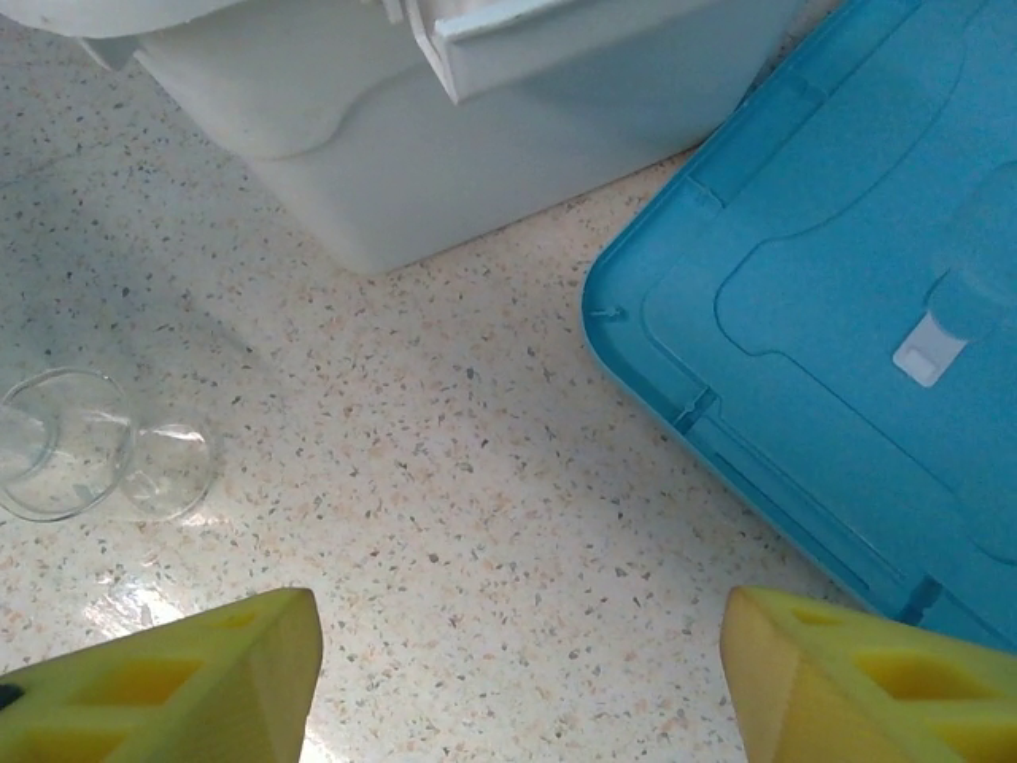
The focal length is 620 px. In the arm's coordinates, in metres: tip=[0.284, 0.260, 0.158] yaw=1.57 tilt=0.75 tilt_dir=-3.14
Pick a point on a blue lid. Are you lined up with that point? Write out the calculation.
Blue lid: pixel (806, 305)
Going straight down, the gripper lands at: (521, 591)
Gap right in the picture ~ 0.118 m
Gap up in the picture ~ 0.110 m
Picture right, in the arm's axes = (cos(yaw), sin(yaw)) = (cos(1.57), sin(1.57)) = (0.001, 1.000)
Picture up, in the arm's axes = (-sin(yaw), cos(yaw)) = (-1.000, 0.001)
Move = gap right * picture right + gap up * picture up = 0.118 * (0.001, 1.000) + 0.110 * (-1.000, 0.001) = (-0.110, 0.118) m
New position = tip + move = (0.284, 0.260) + (-0.110, 0.118) = (0.174, 0.378) m
Distance to move = sqrt((-0.110)**2 + 0.118**2) = 0.161 m
Lined up (within 0.02 m)? 0.161 >= 0.02, so no
